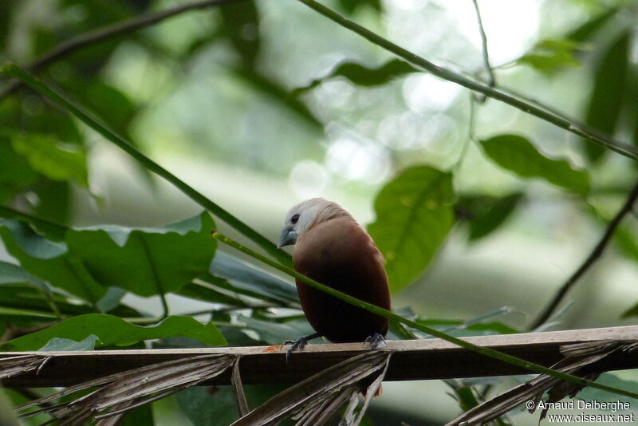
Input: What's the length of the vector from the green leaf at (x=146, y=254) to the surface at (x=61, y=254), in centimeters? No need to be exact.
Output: 4 centimeters
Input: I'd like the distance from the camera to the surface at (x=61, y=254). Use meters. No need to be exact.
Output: 0.49 meters
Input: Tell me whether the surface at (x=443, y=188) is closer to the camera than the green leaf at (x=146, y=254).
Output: no
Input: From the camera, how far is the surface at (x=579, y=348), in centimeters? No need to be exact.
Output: 39 centimeters
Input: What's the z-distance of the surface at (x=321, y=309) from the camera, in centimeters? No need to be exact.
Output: 48 centimeters
